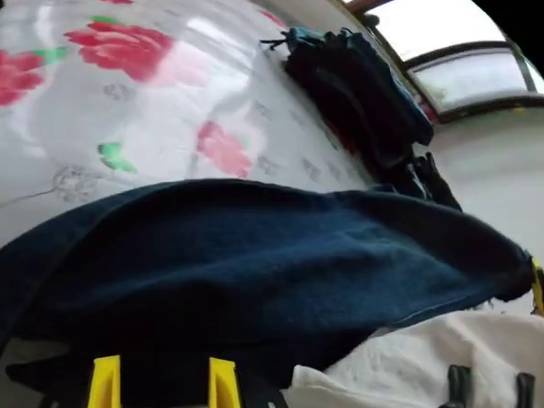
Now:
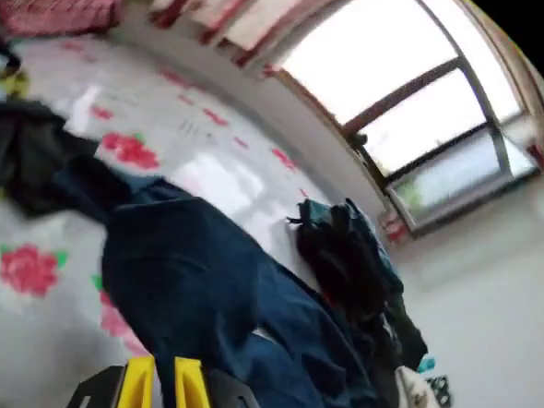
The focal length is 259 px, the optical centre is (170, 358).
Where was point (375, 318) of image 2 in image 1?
[402, 167]
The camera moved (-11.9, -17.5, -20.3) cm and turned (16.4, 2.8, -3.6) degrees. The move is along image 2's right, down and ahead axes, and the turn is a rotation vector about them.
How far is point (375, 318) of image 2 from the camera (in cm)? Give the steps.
Same point in image 1: (402, 167)
Lens distortion: too large to triangulate
Estimated depth ≈ 73.8 cm
